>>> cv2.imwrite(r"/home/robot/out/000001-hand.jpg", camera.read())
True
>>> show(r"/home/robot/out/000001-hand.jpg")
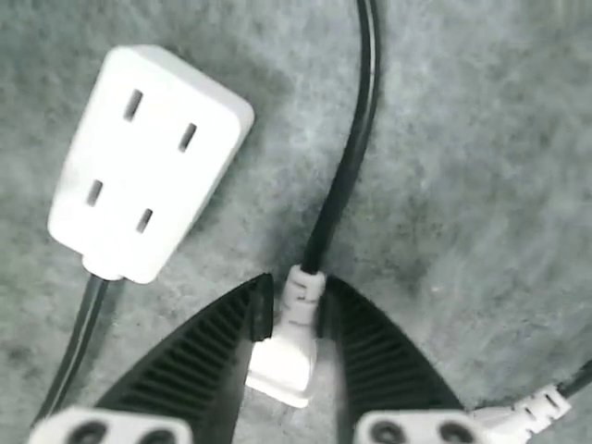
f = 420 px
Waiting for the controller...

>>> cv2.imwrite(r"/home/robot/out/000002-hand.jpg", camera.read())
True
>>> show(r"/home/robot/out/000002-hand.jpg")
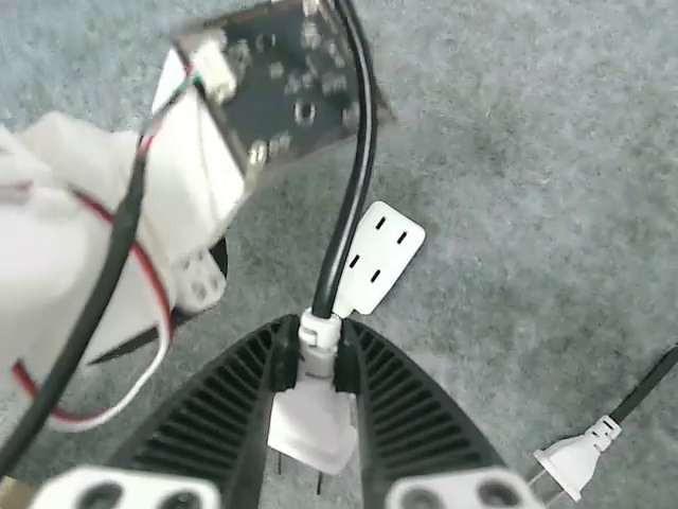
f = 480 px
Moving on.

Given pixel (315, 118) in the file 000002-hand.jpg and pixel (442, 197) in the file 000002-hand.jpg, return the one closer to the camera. pixel (315, 118) in the file 000002-hand.jpg
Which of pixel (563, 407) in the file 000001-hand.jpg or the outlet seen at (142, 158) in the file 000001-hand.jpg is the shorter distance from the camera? outlet seen at (142, 158) in the file 000001-hand.jpg
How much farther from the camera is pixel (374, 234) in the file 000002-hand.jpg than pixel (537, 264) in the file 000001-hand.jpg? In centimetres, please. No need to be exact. 12
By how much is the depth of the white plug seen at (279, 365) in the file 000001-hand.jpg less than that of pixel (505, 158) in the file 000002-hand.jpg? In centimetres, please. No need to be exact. 13
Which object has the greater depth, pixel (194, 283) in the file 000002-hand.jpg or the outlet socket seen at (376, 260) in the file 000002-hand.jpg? outlet socket seen at (376, 260) in the file 000002-hand.jpg
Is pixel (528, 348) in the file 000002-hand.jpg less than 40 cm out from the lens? yes
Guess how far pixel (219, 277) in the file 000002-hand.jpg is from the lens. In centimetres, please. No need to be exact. 17
